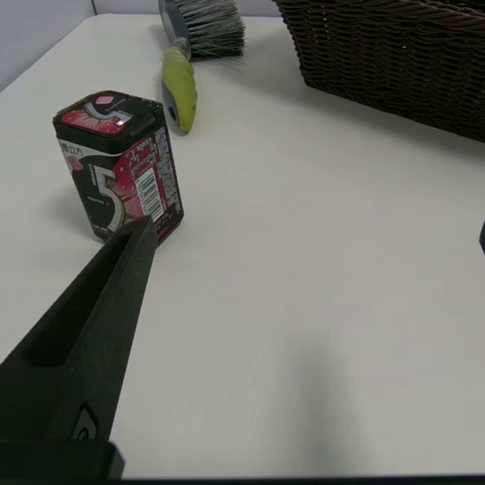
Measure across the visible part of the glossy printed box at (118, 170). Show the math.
Actual size ≈ 5.2 cm
Endpoints: (73, 180), (173, 158)
Apparent size = √((173 - 73)² + (180 - 158)²) = 102 px
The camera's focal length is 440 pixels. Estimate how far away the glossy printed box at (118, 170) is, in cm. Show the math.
Depth = focal length · actual size / apparent size = 440 · 5.2 / 102 = 22.4 cm
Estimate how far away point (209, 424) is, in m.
0.18
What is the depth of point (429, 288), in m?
0.24
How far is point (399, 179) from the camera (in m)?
0.32
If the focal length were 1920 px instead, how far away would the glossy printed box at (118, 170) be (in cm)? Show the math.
Depth = focal length · actual size / apparent size = 1920 · 5.2 / 102 = 97.9 cm
